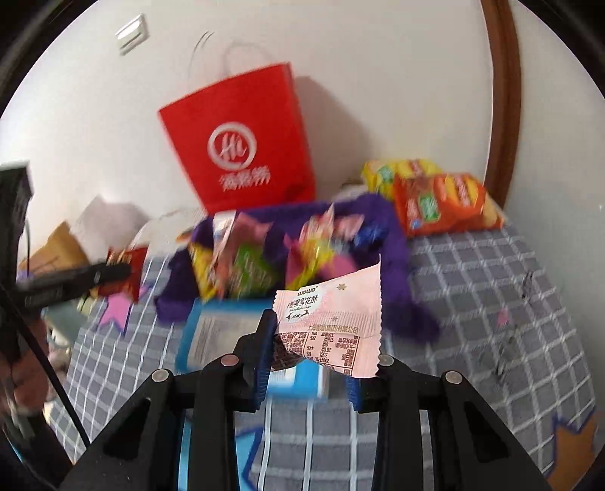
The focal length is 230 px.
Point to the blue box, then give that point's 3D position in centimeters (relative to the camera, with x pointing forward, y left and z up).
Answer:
[219,332], at (21.2, 8.7, -7.6)

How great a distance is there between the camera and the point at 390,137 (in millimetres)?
430

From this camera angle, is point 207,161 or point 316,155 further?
point 316,155

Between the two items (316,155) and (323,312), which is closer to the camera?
(323,312)

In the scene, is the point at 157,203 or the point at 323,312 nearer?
the point at 323,312

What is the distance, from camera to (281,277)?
30.9 cm

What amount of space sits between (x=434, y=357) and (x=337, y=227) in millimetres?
215

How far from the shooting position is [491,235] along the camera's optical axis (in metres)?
0.301

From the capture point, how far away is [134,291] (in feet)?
0.541

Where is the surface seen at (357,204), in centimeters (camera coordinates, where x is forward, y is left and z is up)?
(36.7, -8.2, 8.6)

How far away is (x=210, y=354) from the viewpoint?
198 mm

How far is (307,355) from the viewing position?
86 mm

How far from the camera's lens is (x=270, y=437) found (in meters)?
0.178

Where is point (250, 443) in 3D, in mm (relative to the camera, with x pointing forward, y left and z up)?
(176, 58, -190)

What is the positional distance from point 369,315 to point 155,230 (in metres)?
0.609

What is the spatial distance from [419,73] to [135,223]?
2.807ft

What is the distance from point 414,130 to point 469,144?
0.522 feet

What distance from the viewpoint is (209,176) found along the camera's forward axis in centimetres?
38.4

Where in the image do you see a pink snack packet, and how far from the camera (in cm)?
(333, 317), 9.5 cm
